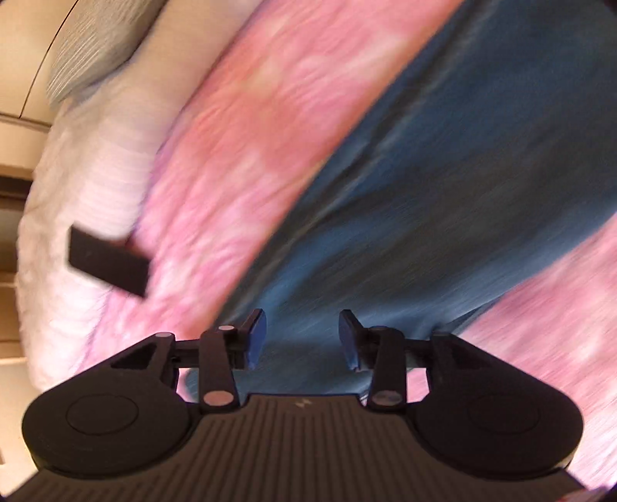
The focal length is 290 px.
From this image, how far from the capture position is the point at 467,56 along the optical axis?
178 mm

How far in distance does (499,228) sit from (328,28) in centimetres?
27.2

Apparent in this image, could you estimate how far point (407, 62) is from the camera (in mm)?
209

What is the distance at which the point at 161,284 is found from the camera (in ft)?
1.200

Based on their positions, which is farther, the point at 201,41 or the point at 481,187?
the point at 201,41

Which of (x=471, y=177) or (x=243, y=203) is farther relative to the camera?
(x=243, y=203)

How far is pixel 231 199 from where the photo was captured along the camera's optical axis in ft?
0.997

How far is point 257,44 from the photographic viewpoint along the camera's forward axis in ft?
0.974

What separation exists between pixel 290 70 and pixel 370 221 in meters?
0.195

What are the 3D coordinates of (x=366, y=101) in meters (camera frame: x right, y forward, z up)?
(0.056, 0.232, 0.138)

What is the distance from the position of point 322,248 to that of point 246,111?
18.6cm

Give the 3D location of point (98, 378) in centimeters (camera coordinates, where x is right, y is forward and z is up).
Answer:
(-5.6, 5.9, -3.4)

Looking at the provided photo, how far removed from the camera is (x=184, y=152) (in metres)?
0.347

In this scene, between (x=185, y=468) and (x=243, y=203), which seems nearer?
(x=185, y=468)

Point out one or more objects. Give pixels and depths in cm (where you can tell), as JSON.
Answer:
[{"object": "striped grey pillow", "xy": [95, 43]}, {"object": "pink patterned blanket", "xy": [246, 128], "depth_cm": 29.8}, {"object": "white fluffy cover", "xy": [85, 185], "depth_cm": 32.0}]

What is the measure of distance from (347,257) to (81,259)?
0.411 metres

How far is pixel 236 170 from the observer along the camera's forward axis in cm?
30.2

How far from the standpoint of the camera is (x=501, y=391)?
0.181 feet
